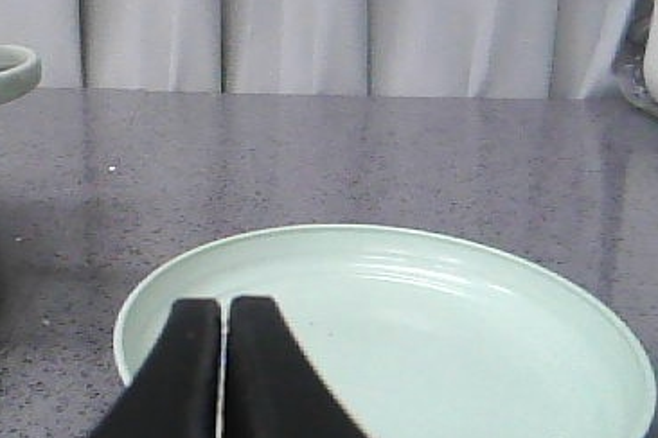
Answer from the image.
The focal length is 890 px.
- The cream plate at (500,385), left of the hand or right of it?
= right
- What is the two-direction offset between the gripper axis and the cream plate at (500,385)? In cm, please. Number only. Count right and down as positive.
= 10.7, 14.0
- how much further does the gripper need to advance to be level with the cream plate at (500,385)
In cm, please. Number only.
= 18.6
